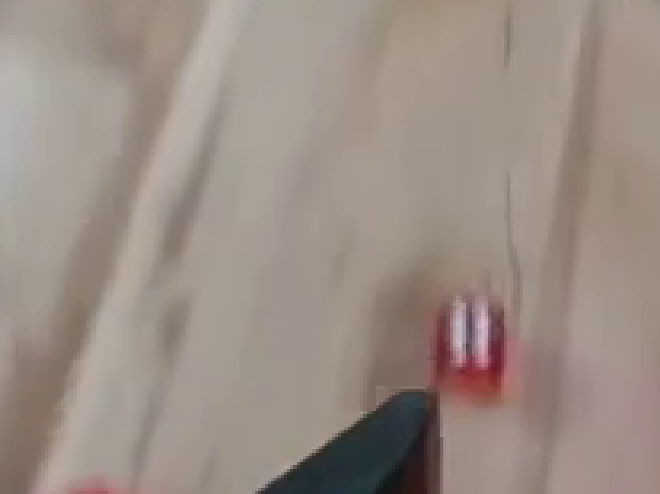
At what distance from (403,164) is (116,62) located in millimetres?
72

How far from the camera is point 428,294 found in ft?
0.718

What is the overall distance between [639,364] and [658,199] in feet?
0.130

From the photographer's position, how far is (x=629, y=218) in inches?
8.69

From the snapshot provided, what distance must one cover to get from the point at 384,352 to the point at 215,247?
0.144 feet

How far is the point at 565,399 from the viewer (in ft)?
0.672

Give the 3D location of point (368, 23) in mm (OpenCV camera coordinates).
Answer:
(10, -53, 251)

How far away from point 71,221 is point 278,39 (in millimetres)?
63

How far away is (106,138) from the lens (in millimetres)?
245

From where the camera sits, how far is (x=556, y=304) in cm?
21.4

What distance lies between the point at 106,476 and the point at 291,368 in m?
0.041

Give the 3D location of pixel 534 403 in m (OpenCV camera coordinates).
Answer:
(0.041, 0.032, 0.205)

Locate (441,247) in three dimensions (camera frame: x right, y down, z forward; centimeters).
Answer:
(2.5, 0.0, 22.3)

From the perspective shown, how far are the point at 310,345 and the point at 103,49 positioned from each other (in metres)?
0.091

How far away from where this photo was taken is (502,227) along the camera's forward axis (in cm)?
22.3

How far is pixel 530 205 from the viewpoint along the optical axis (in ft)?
0.738

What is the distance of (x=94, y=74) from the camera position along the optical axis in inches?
9.97

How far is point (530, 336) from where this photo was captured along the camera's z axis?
0.212 m
